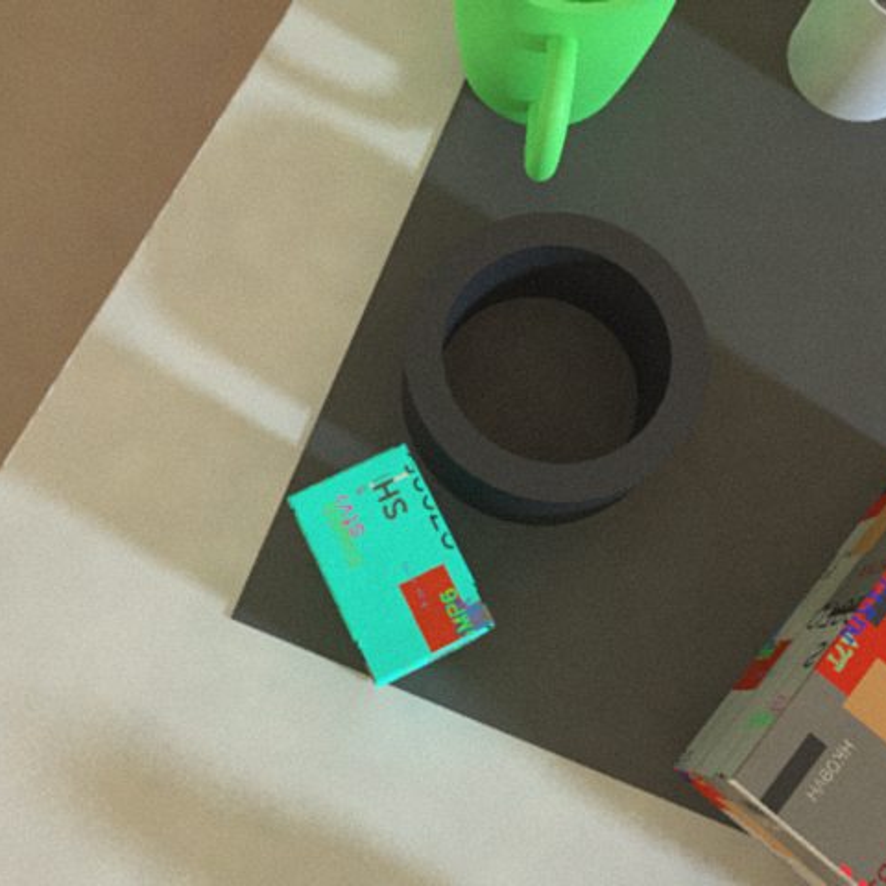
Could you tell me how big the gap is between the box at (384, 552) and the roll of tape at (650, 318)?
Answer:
17 millimetres.
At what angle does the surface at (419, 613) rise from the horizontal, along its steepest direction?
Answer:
0 degrees.
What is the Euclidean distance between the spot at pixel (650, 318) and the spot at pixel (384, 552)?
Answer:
142 millimetres.
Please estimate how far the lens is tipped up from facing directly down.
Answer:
14 degrees.
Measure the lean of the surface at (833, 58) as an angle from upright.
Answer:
1 degree.
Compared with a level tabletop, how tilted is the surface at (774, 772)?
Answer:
0 degrees.
